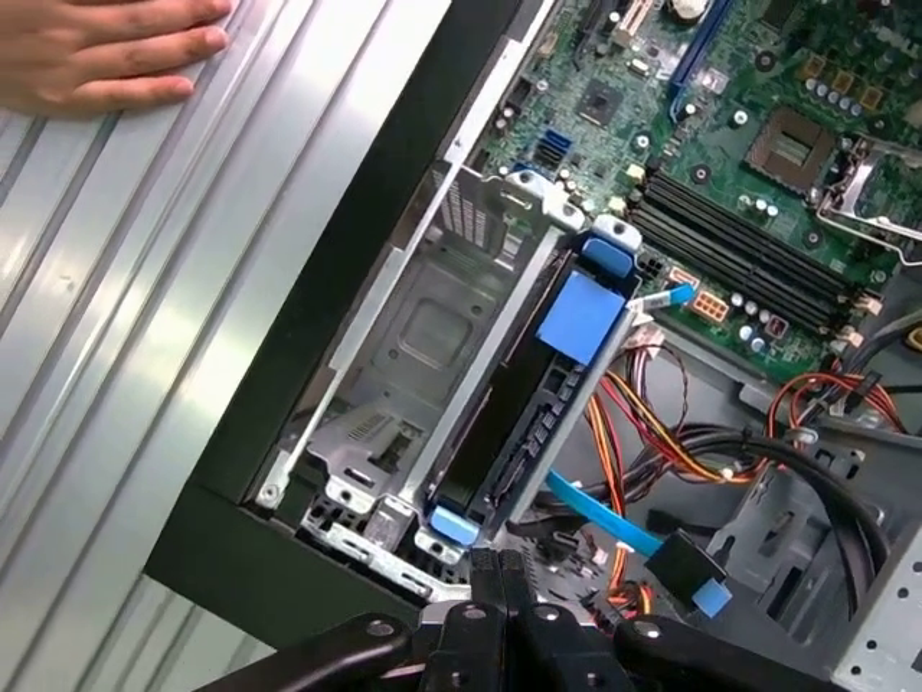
how long is the drive cage located at x=411, y=326
Reply in plain English. -> Estimated 0.139 meters.
Which has more distance from the camera: the disk located at x=519, y=411 or the motherboard located at x=721, y=130? Reply in plain English. -> The more distant is the motherboard.
Is the drive cage located at x=411, y=326 small enough across to fit a 0.1 meters opening? -> Yes.
How far off is the ribbed table located at x=130, y=332 from whoever took this picture? Reply in plain English. -> That's 0.357 meters.
